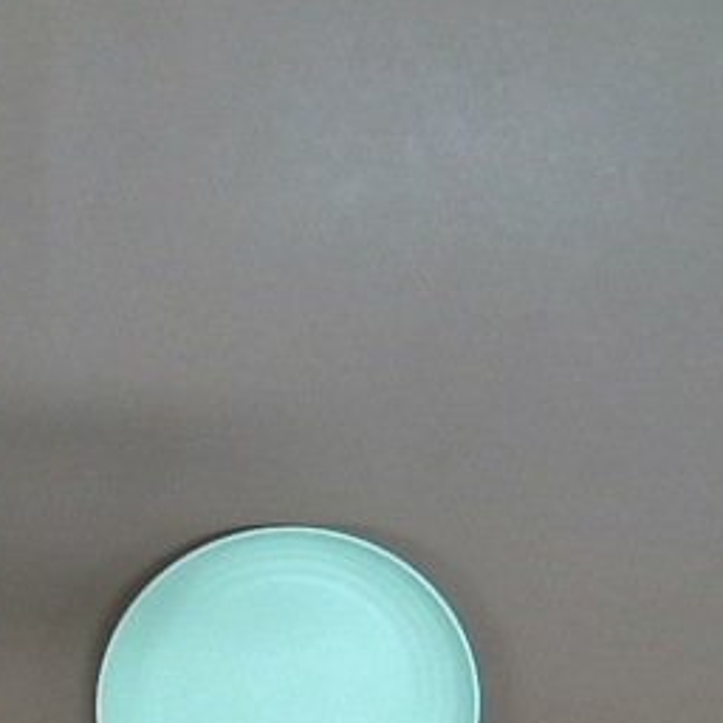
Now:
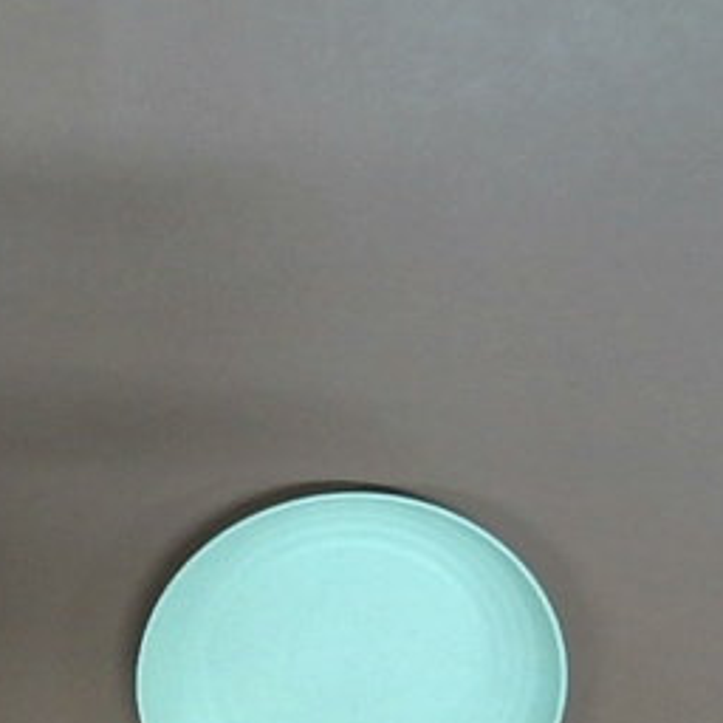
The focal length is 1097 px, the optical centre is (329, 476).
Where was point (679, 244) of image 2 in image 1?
[536, 303]
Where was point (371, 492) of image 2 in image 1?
[298, 528]
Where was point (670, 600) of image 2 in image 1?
[567, 615]
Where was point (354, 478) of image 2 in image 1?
[283, 520]
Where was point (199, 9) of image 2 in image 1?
[127, 137]
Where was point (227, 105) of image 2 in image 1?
[154, 211]
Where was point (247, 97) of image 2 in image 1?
[170, 204]
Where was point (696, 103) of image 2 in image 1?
[536, 188]
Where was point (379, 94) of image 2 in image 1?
[278, 196]
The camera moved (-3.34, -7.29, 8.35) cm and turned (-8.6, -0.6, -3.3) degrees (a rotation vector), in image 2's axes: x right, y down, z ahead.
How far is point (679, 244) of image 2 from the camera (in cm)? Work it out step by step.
In image 1: (536, 303)
Lens distortion: small
Corrected for the turn = (536, 303) rotated by (8.6, 0.6, 3.3) degrees = (570, 142)
Disparity in x = 570 - 679 = -109 px
Pixels from centre = 570 - 329 = 241 px
Depth = (focal length · move right - pixels from centre · move ahead) / disparity = (1097 · (-3.34) - 241 · 8.35) / (-109) = (-3663.98 - 2012.35) / (-109) = -5676.33 / (-109) = 52.1 cm
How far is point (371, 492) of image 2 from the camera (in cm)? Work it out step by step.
In image 1: (298, 528)
Lens distortion: small
Corrected for the turn = (298, 528) rotated by (8.6, 0.6, 3.3) degrees = (311, 361)
Disparity in y = 361 - 492 = -131 px
Pixels from centre = 361 - 476 = -115 px
Depth = (focal length · move down - pixels from centre · move ahead) / disparity = (1097 · (-7.29) - (-115) · 8.35) / (-131) = (-7997.13 - (-960.25)) / (-131) = -7036.88 / (-131) = 53.7 cm
